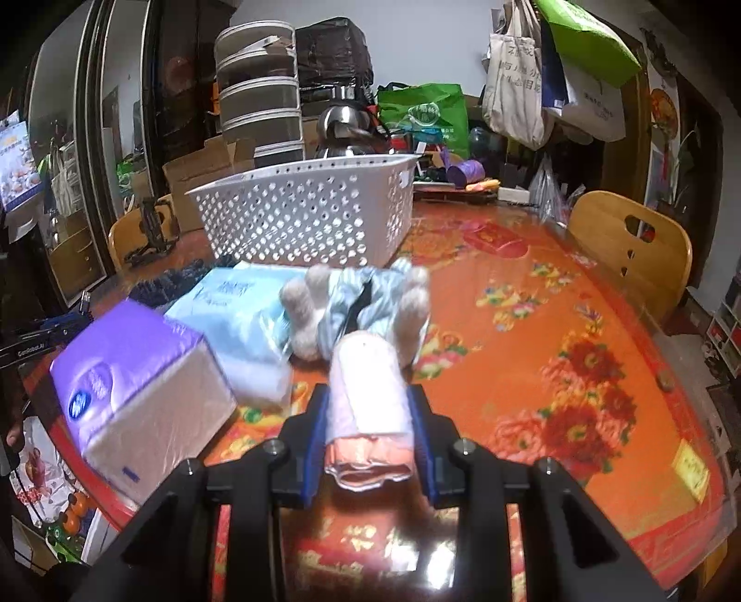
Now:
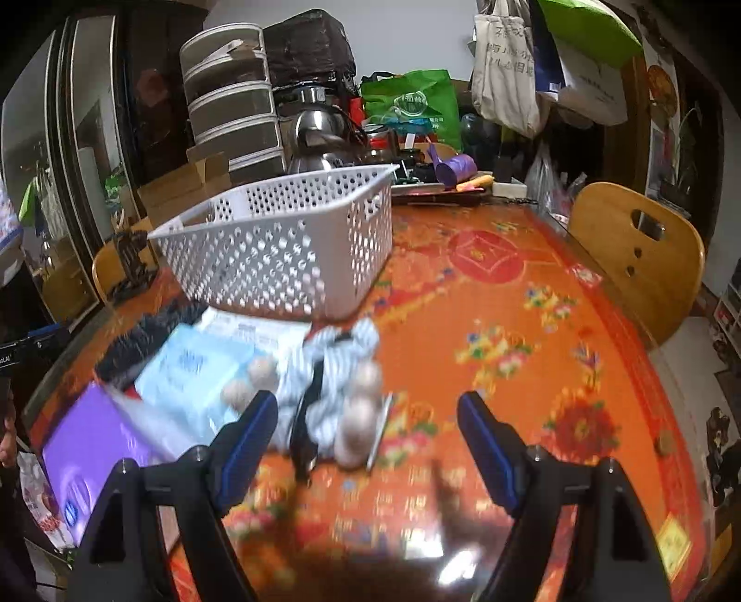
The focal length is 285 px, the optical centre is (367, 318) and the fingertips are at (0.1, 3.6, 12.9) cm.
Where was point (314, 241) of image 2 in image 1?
[362, 193]
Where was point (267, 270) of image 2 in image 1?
[312, 220]
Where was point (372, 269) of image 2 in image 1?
[399, 234]
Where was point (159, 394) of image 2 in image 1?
[195, 314]
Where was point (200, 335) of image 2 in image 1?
[241, 271]
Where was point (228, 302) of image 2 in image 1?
[260, 257]
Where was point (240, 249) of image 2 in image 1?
[288, 201]
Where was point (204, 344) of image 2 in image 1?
[247, 275]
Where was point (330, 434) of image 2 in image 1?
[381, 333]
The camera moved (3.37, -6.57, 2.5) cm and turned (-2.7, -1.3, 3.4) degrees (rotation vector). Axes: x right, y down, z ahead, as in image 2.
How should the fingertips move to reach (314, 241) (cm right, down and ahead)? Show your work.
In image 1: (362, 193)
Lens distortion: too large to triangulate
Depth by eye: about 21.5 cm
Right of the camera: about -4.1 cm
Down from the camera: about -6.0 cm
From the fingertips = (right, down, depth) - fingertips = (-4.1, -6.0, 21.5) - (0.1, 3.6, 12.9) = (-4.2, -9.6, 8.6) cm
Would the fingertips close on that exact spot? no
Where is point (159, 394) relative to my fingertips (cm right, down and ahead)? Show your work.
In image 1: (195, 314)
Lens distortion: too large to triangulate
Depth by eye: about 18.0 cm
Right of the camera: about -16.9 cm
Down from the camera: about 6.2 cm
From the fingertips = (right, down, depth) - fingertips = (-16.9, 6.2, 18.0) - (0.1, 3.6, 12.9) = (-17.0, 2.6, 5.1) cm
Would the fingertips close on that exact spot? no
